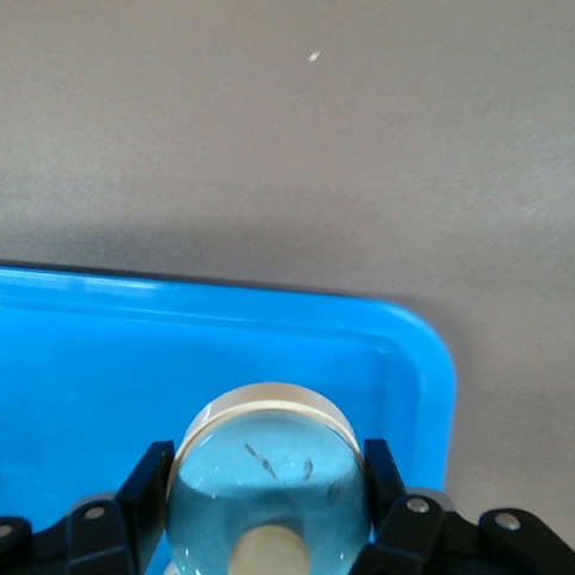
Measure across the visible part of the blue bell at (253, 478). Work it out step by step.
Actual span ≈ 5.7 cm
Opposite edges: (168, 478), (367, 478)
Span in pixels = 367 - 168 = 199 px
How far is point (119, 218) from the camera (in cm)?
22.3
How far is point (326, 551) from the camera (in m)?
0.12
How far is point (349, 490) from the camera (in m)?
0.12
